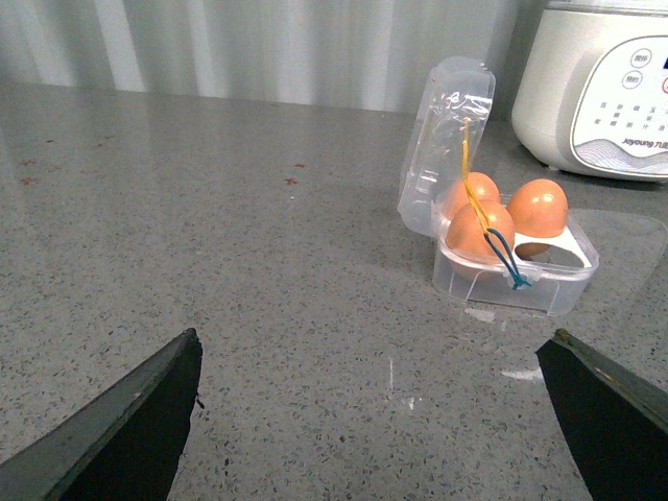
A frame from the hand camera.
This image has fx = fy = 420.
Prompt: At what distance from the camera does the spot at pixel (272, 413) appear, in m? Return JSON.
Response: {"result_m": 0.197}

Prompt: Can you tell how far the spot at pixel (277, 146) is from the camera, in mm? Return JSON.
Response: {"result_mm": 526}

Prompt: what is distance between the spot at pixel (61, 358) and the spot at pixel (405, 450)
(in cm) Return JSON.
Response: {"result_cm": 18.2}

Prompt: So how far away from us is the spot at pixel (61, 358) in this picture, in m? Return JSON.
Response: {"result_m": 0.218}

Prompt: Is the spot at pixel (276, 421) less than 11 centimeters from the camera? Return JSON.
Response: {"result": false}

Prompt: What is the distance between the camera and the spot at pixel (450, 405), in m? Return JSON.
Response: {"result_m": 0.207}

